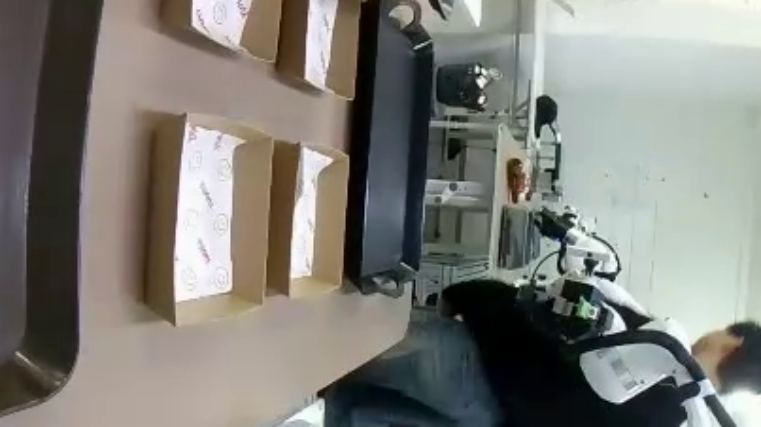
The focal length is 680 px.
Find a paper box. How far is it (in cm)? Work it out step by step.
Location: (197, 220)
Endpoints: (204, 319), (214, 117)
Size in pixels = sqrt((214 - 204)^2 + (319 - 117)^2) = 202 px
Real size: about 15.5 cm
Depth = focal length * real size / size in pixels = 680 * 15.5 / 202 = 52.2 cm
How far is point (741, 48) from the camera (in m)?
4.316
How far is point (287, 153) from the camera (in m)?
0.606
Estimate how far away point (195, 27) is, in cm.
44.1
